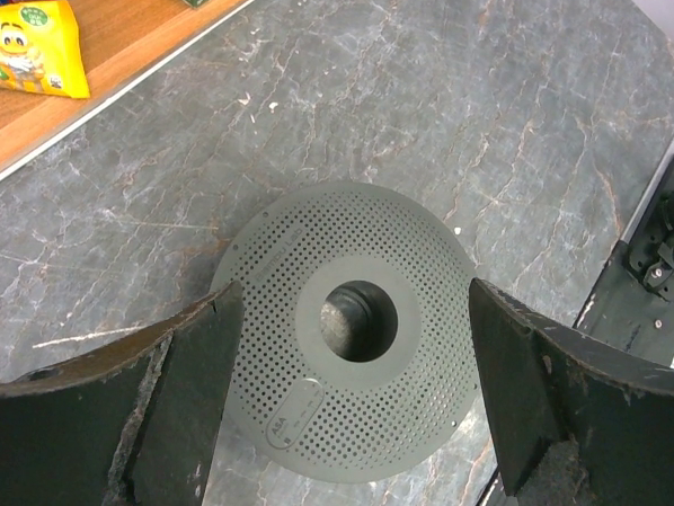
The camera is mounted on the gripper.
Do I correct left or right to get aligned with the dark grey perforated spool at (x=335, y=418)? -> left
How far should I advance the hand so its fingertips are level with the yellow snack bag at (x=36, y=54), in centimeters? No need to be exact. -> 21 cm
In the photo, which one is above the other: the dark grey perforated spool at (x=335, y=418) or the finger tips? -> the finger tips
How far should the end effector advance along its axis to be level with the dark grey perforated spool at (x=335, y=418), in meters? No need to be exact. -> 0.01 m
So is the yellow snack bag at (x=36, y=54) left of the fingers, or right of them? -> left
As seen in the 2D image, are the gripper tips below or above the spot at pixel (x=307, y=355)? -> above
